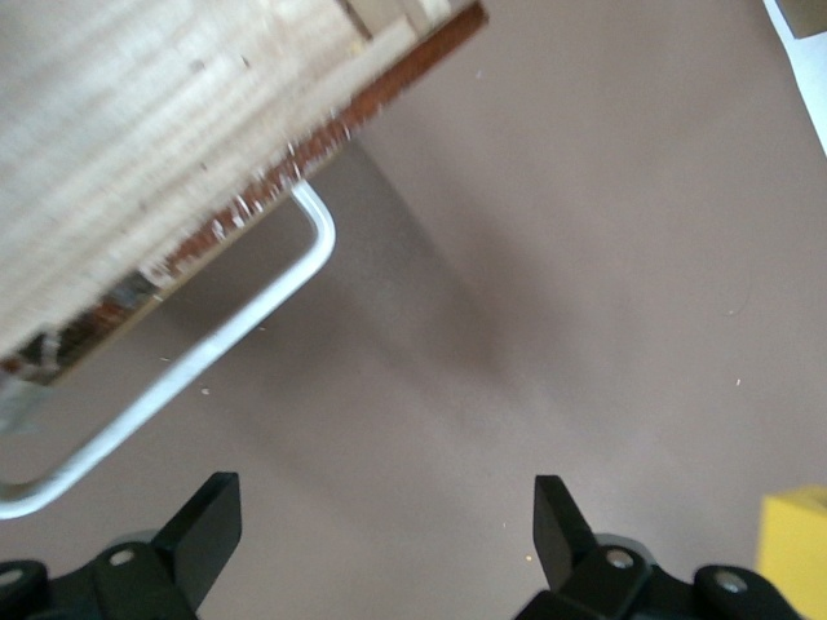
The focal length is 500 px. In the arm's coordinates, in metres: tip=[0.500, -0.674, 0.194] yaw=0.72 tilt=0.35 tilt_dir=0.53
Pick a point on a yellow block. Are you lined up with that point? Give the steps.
Yellow block: pixel (791, 562)
Where the gripper would land: (305, 365)
Error right in the image ≈ 0.176 m
Error up in the image ≈ -0.056 m
Image right, in the arm's axes = (cos(yaw), sin(yaw)) = (cos(0.72), sin(0.72)) = (0.752, 0.659)
Image up, in the arm's axes = (-sin(yaw), cos(yaw)) = (-0.659, 0.752)
Move = error right × image right + error up × image up = 0.176 × (0.752, 0.659) + (-0.056) × (-0.659, 0.752) = (0.169, 0.074) m
Goal = tip + move = (0.500, -0.674) + (0.169, 0.074) = (0.669, -0.600) m
Length of the move = √(0.169² + 0.074²) = 0.184 m
Lined up (within 0.02 m)? 0.184 ≥ 0.02, so no
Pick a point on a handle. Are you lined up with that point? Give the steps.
Handle: pixel (21, 500)
Where the gripper would land: (305, 365)
Error right in the image ≈ -0.117 m
Error up in the image ≈ -0.001 m
Image right, in the arm's axes = (cos(yaw), sin(yaw)) = (cos(0.72), sin(0.72)) = (0.752, 0.659)
Image up, in the arm's axes = (-sin(yaw), cos(yaw)) = (-0.659, 0.752)
Move = error right × image right + error up × image up = -0.117 × (0.752, 0.659) + (-0.001) × (-0.659, 0.752) = (-0.087, -0.078) m
Goal = tip + move = (0.500, -0.674) + (-0.087, -0.078) = (0.413, -0.752) m
Length of the move = √((-0.087)² + (-0.078)²) = 0.117 m
Lined up (within 0.02 m)? 0.117 ≥ 0.02, so no
